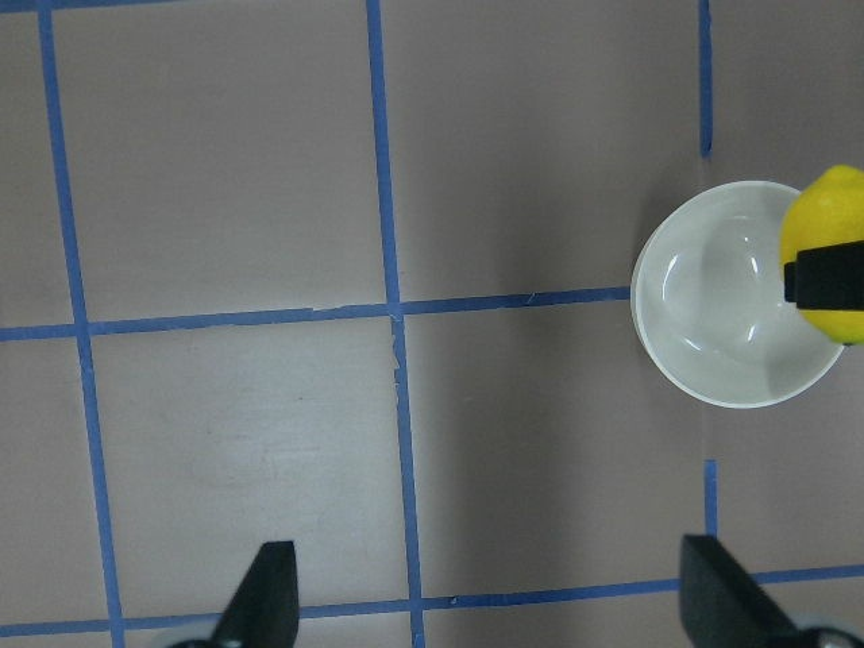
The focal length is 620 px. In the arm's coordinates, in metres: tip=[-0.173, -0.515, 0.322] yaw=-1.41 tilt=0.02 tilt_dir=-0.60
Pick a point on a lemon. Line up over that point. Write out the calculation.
Lemon: pixel (829, 218)
Spot straight below the gripper: (445, 362)
Offset right in the image ≈ 0.188 m
Offset up in the image ≈ 0.095 m
Image right, in the arm's axes = (cos(yaw), sin(yaw)) = (cos(-1.41), sin(-1.41)) = (0.160, -0.987)
Image up, in the arm's axes = (-sin(yaw), cos(yaw)) = (0.987, 0.160)
Move = offset right × image right + offset up × image up = 0.188 × (0.160, -0.987) + 0.095 × (0.987, 0.160) = (0.124, -0.170) m
New position = tip + move = (-0.173, -0.515) + (0.124, -0.170) = (-0.049, -0.685) m
Distance to move = √(0.124² + (-0.170)²) = 0.210 m
Lined up to begin with (within 0.02 m)? 0.210 ≥ 0.02, so no
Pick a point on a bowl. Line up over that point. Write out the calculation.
Bowl: pixel (708, 331)
Spot straight below the gripper: (445, 362)
Offset right in the image ≈ 0.203 m
Offset up in the image ≈ 0.022 m
Image right, in the arm's axes = (cos(yaw), sin(yaw)) = (cos(-1.41), sin(-1.41)) = (0.160, -0.987)
Image up, in the arm's axes = (-sin(yaw), cos(yaw)) = (0.987, 0.160)
Move = offset right × image right + offset up × image up = 0.203 × (0.160, -0.987) + 0.022 × (0.987, 0.160) = (0.054, -0.197) m
New position = tip + move = (-0.173, -0.515) + (0.054, -0.197) = (-0.119, -0.712) m
Distance to move = √(0.054² + (-0.197)²) = 0.204 m
Lined up to begin with (within 0.02 m)? 0.204 ≥ 0.02, so no
